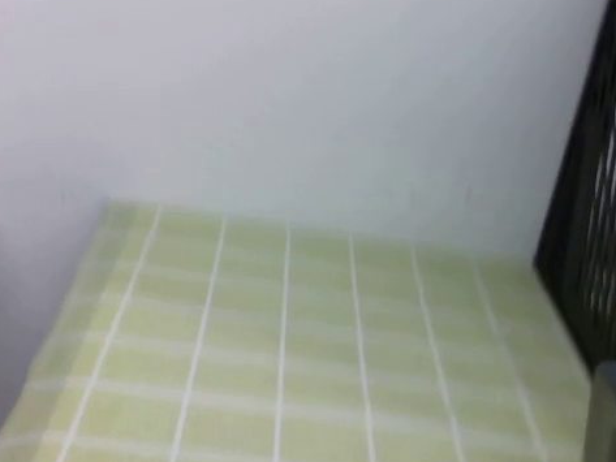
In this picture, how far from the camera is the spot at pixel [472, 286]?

60.4cm.

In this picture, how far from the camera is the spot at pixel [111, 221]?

59.5cm.

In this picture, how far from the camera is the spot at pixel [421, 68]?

57.8cm.

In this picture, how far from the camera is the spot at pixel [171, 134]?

60.2cm.

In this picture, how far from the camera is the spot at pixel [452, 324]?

55.1cm.

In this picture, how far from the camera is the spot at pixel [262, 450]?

40.7cm.

